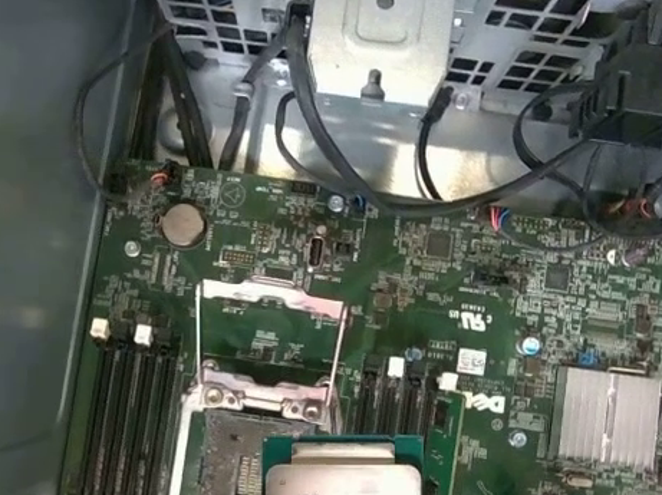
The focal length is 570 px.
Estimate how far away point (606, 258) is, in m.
0.27
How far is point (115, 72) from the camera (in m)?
0.27
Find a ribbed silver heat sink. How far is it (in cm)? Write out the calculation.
Pixel: (605, 418)
Endpoints: (555, 412), (658, 425)
Size in the image = √((658 − 555)² + (425 − 412)²) = 104 px
Real size ≈ 4.6 cm
Distance from the camera = focal length × real size / size in the image = 570 × 4.6 / 104 = 25.2 cm
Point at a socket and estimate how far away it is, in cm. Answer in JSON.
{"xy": [231, 474], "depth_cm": 26.5}
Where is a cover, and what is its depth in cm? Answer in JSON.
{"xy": [273, 330], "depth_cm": 27.3}
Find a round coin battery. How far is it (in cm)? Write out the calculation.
Pixel: (185, 221)
Endpoints: (167, 208), (200, 240)
Size in the image = √((200 − 167)² + (240 − 208)²) = 46 px
Real size ≈ 2.2 cm
Distance from the camera = focal length × real size / size in the image = 570 × 2.2 / 46 = 27.3 cm
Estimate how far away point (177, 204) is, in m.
0.27
